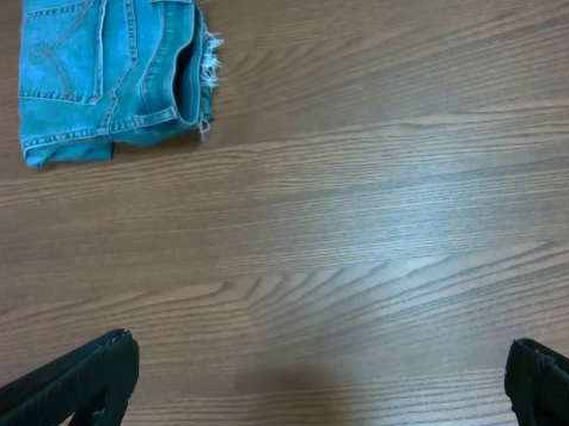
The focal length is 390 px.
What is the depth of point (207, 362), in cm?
42.5
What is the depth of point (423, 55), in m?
0.469
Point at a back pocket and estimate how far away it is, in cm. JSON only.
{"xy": [62, 42], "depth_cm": 45.6}
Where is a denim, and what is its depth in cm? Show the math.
Location: (117, 61)
Edges: (19, 83), (215, 83)
Span in pixels = 215 − 19 = 196 px
True span ≈ 23.4 cm
Depth = focal length × true span / span in pixels = 390 × 23.4 / 196 = 46.6 cm
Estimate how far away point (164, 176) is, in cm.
47.2
